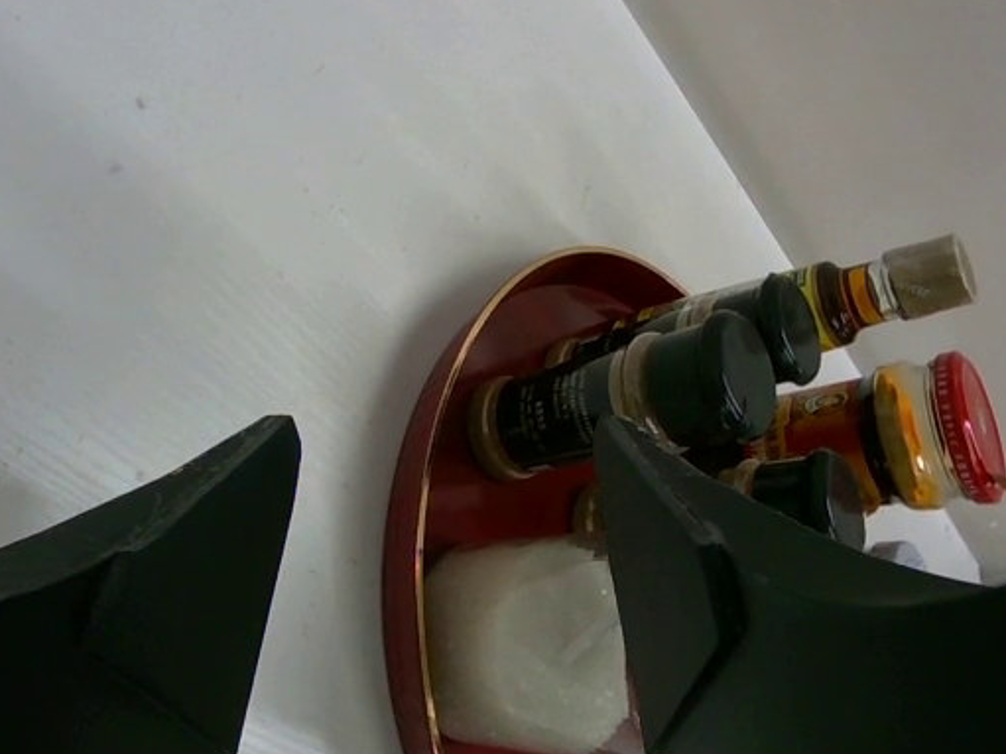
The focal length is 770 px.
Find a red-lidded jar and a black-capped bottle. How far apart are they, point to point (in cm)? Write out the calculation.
Red-lidded jar: pixel (912, 426), depth ≈ 31.3 cm
Black-capped bottle: pixel (693, 384), depth ≈ 22.6 cm
Gap across the image ≈ 11.8 cm
Depth gap = 31.3 - 22.6 = 8.7 cm
Total distance = sqrt(gap across the image^2 + depth gap^2) = sqrt(11.8^2 + 8.7^2) = 14.7 cm
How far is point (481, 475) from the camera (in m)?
0.292
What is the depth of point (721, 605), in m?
0.073
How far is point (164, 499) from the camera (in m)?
0.100
